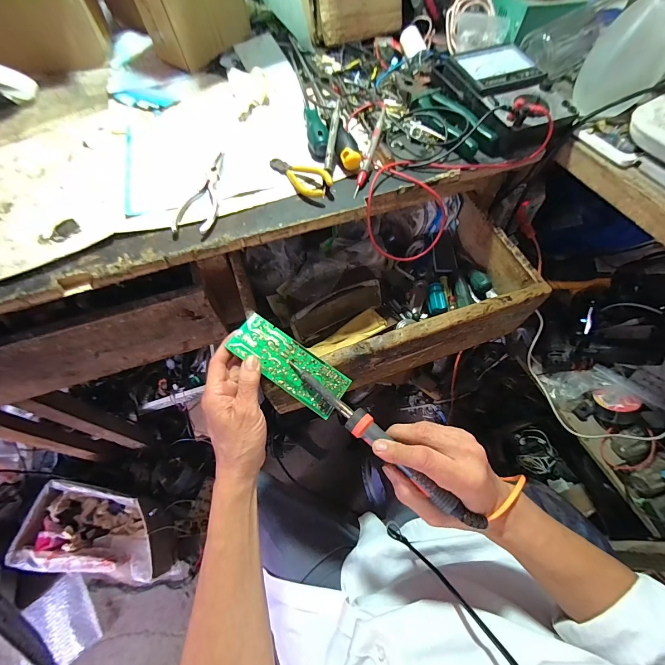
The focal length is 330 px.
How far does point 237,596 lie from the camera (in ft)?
0.967

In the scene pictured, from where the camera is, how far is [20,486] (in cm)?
87.7

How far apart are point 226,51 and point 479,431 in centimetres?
107.4

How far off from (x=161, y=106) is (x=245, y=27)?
21.6cm

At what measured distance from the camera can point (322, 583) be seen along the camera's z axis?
0.448 meters

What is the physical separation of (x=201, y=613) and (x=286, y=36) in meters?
0.835

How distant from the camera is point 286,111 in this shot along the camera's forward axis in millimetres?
501

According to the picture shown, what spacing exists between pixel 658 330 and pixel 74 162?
1019 mm

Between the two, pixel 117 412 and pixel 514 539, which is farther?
pixel 117 412

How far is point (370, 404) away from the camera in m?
1.085

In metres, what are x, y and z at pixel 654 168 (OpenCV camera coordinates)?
(0.383, -0.195, 0.404)

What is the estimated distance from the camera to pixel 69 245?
14.89 inches

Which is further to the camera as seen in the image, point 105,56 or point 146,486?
point 146,486

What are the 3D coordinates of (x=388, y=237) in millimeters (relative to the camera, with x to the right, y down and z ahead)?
(100, -170, 595)

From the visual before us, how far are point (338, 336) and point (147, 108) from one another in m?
0.463

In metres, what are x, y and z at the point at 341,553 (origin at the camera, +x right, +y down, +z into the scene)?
(0.013, 0.326, 0.481)

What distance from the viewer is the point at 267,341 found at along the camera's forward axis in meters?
0.382

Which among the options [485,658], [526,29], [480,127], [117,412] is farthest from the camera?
[117,412]

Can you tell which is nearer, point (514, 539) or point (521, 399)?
point (514, 539)

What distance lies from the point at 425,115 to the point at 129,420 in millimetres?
1004

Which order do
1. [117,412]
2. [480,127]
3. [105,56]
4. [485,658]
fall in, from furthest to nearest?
[117,412]
[105,56]
[480,127]
[485,658]

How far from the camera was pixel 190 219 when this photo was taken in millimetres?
391

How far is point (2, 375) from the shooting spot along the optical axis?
43.8cm
